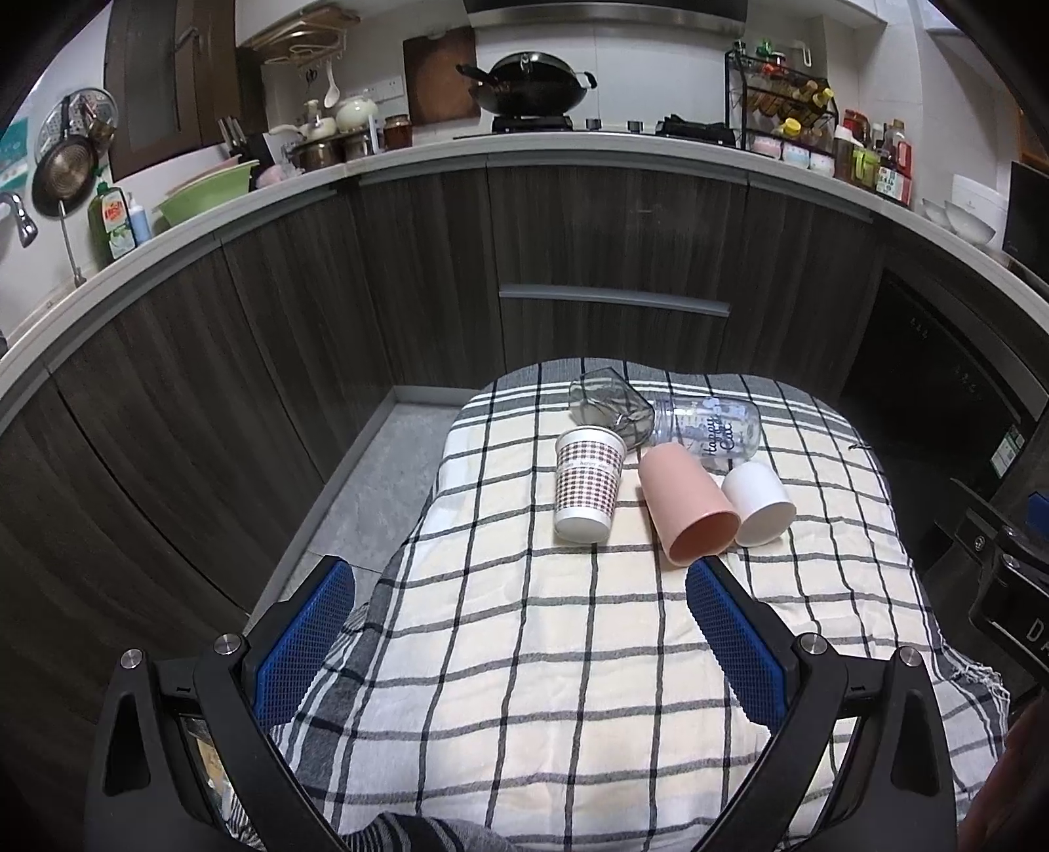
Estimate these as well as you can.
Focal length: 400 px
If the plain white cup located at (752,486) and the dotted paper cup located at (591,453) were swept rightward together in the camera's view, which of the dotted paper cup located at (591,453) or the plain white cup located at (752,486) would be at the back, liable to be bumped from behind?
the dotted paper cup
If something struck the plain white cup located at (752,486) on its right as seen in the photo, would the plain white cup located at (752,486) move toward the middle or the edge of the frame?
the middle
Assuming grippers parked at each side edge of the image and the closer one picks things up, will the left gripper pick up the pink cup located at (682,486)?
no
